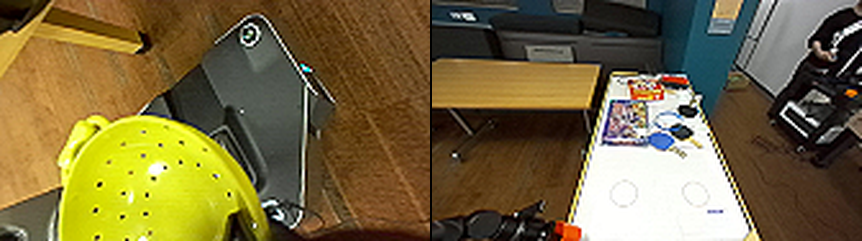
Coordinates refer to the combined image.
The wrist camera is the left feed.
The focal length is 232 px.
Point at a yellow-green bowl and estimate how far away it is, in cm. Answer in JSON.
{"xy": [154, 185], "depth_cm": 16.8}
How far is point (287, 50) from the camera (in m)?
0.563
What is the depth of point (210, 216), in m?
0.170
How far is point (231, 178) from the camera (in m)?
0.147
